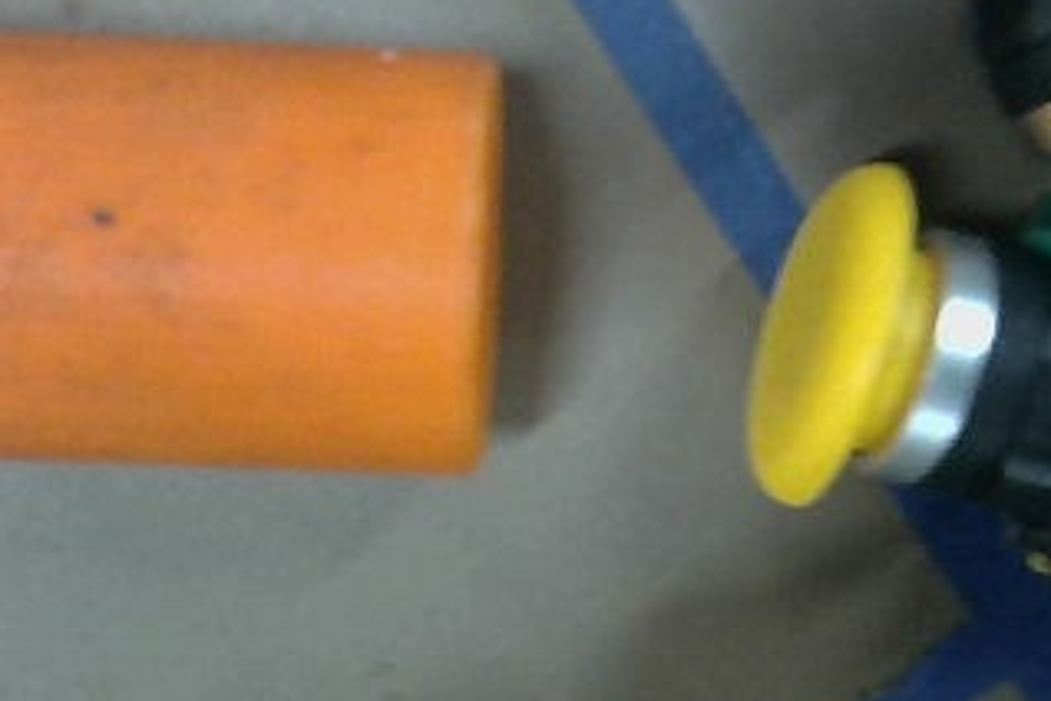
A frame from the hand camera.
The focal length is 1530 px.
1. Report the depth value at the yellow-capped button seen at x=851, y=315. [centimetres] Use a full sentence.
From the lens, the yellow-capped button seen at x=851, y=315 is about 17.4 centimetres away.
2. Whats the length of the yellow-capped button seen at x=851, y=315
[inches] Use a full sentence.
End to end, the yellow-capped button seen at x=851, y=315 spans about 1.6 inches.
